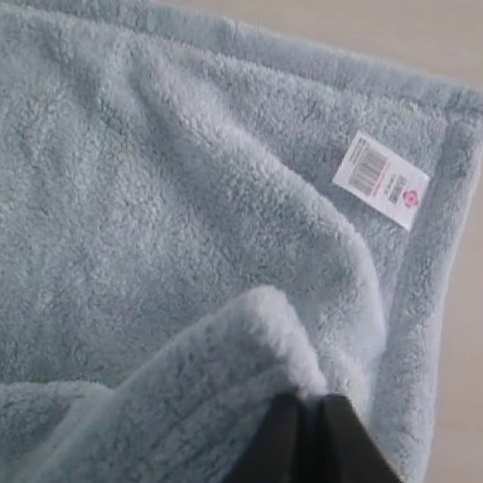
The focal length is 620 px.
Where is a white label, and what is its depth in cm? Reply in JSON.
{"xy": [381, 180], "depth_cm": 31.8}
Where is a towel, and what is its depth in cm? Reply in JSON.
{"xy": [102, 227], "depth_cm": 29.9}
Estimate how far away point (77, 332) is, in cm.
28.8
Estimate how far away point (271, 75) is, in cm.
32.6
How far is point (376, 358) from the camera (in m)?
0.295
